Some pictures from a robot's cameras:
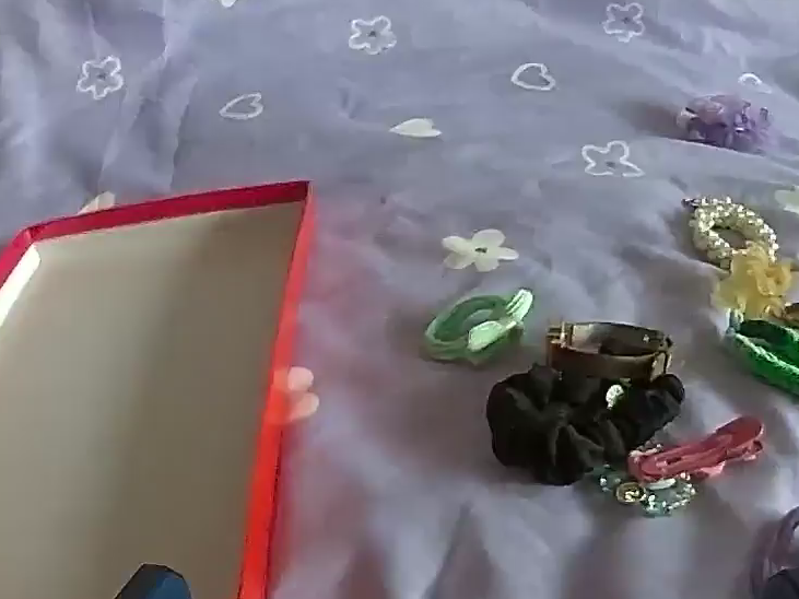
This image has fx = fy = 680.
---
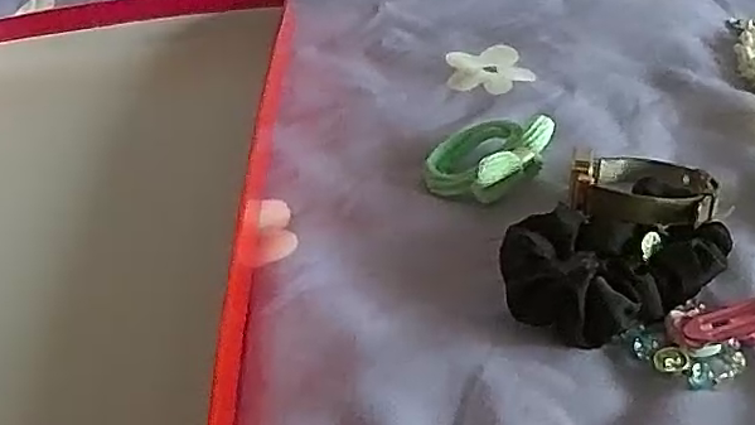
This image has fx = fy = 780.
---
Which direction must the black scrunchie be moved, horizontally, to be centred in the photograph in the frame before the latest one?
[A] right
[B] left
[B] left
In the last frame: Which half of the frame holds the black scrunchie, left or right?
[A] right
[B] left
[A] right
